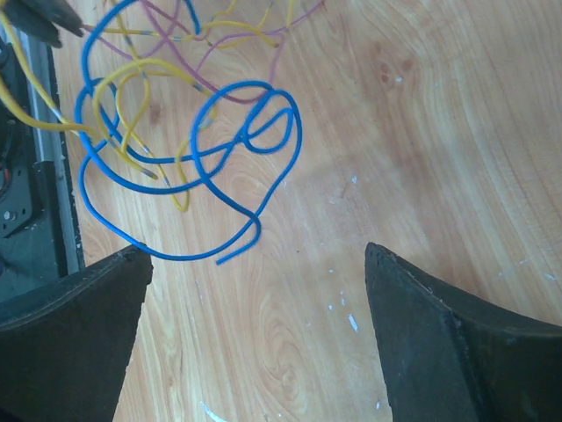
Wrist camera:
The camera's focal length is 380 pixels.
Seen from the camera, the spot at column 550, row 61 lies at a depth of 150 millimeters.
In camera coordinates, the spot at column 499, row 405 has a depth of 63 millimeters.
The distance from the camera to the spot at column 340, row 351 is 187 millimeters.
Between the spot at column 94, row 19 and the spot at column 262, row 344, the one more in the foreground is the spot at column 262, row 344.
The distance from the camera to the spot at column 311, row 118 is 204 millimeters.
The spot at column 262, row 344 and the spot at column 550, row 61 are 188 millimeters apart.
